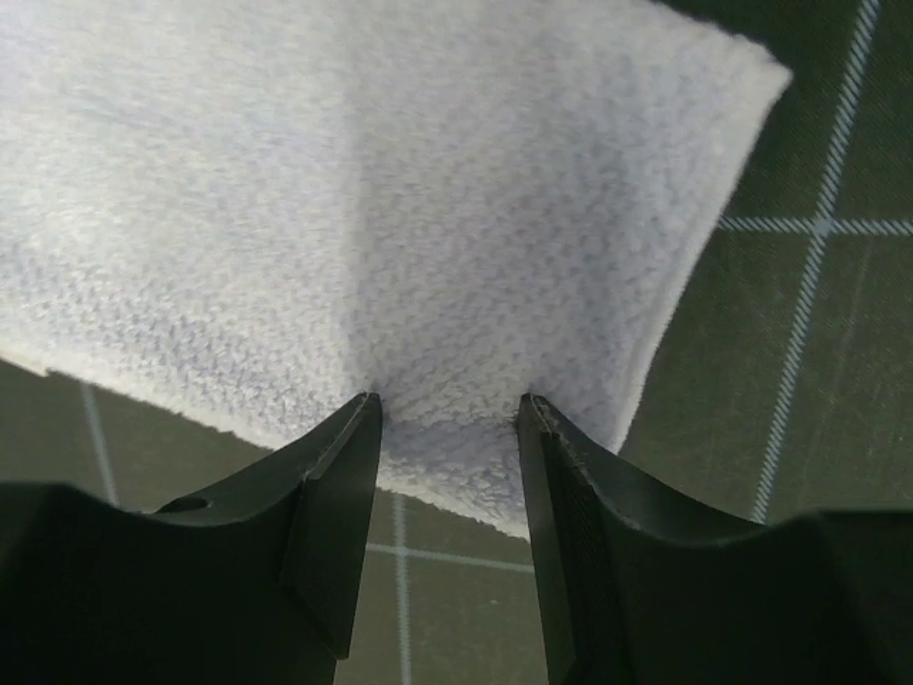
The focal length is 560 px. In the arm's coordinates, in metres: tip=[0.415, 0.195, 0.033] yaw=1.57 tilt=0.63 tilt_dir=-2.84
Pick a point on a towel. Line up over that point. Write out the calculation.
Towel: at (277, 207)
Going straight down, the gripper lands at: (448, 409)
Offset right in the image ≈ -0.043 m
Offset up in the image ≈ 0.052 m
Image right, in the arm's axes = (cos(yaw), sin(yaw)) = (cos(1.57), sin(1.57)) = (0.001, 1.000)
Image up, in the arm's axes = (-sin(yaw), cos(yaw)) = (-1.000, 0.001)
Move = offset right * image right + offset up * image up = -0.043 * (0.001, 1.000) + 0.052 * (-1.000, 0.001) = (-0.052, -0.043) m
Goal = tip + move = (0.415, 0.195) + (-0.052, -0.043) = (0.363, 0.152) m
Length of the move = sqrt((-0.052)^2 + (-0.043)^2) = 0.067 m
Already lined up (within 0.02 m)? 0.067 >= 0.02, so no
